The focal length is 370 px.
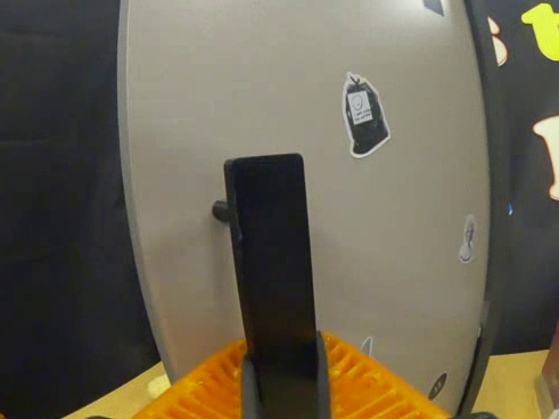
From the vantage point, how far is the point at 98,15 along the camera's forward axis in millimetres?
558

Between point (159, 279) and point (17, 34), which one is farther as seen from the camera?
point (17, 34)

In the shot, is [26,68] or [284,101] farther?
[26,68]

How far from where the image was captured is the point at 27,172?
550 millimetres

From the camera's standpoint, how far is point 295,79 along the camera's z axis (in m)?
0.151

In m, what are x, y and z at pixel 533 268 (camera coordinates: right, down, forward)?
(0.709, 0.210, 0.833)

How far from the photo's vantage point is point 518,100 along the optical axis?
794 mm

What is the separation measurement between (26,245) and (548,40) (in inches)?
56.41

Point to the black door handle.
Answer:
[222, 212]

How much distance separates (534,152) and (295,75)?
0.945 m

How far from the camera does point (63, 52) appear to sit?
53.1 cm

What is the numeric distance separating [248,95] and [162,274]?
3.37 inches

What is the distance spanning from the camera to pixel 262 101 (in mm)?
144

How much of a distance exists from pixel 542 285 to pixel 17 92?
135.4cm

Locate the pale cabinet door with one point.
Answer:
(298, 130)

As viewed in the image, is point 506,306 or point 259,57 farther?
point 506,306

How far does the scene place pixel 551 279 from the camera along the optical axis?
81.6 centimetres

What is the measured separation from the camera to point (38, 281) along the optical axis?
607 mm

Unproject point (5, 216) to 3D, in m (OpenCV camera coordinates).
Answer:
(-0.505, 0.032, 0.532)
